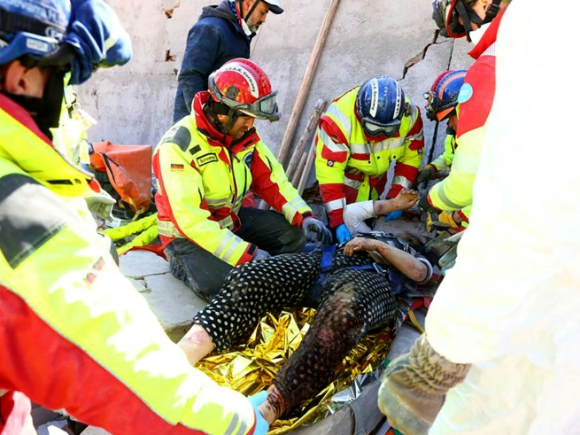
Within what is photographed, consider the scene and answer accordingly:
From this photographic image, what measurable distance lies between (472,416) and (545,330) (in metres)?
0.35

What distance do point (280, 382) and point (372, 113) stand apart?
2.24 meters

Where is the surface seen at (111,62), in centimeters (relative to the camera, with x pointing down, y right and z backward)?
(-35, -41, -109)

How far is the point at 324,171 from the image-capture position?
13.0 ft

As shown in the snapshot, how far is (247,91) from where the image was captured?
9.90ft

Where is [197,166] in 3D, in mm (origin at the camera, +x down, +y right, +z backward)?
(-333, -603, -3111)

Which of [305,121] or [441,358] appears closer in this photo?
[441,358]

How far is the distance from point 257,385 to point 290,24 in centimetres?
404

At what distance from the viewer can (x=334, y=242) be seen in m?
3.76

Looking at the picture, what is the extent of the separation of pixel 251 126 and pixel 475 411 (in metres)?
2.37

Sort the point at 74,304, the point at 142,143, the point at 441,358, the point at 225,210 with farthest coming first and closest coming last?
1. the point at 142,143
2. the point at 225,210
3. the point at 441,358
4. the point at 74,304

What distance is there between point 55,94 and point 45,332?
19.6 inches

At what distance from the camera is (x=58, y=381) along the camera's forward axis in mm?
859

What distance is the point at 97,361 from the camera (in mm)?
862

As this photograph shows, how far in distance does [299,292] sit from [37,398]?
184cm

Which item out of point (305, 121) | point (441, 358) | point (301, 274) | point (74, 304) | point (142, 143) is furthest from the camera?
point (142, 143)

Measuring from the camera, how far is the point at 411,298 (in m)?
2.93

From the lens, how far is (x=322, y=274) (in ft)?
9.22

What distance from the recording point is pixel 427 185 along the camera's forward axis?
428cm

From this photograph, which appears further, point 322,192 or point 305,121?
point 305,121

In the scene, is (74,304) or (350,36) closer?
(74,304)

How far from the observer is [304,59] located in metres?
5.02

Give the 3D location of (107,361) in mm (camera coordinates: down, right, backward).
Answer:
(260, -330, -869)
